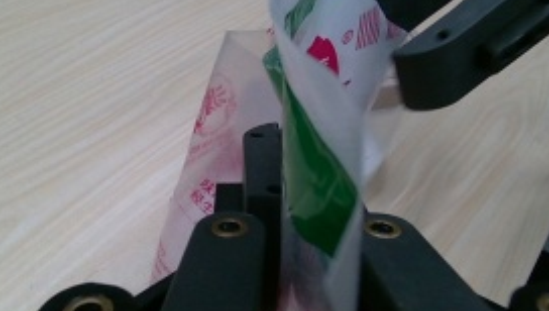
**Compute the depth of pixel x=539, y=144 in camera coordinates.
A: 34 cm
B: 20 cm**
A

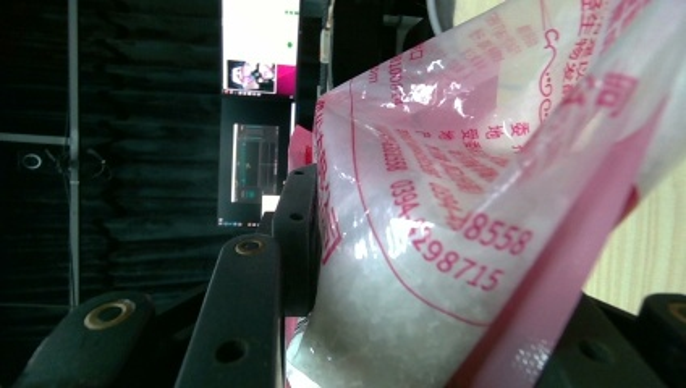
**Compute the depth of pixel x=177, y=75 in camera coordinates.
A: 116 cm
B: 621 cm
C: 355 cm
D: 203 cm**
D

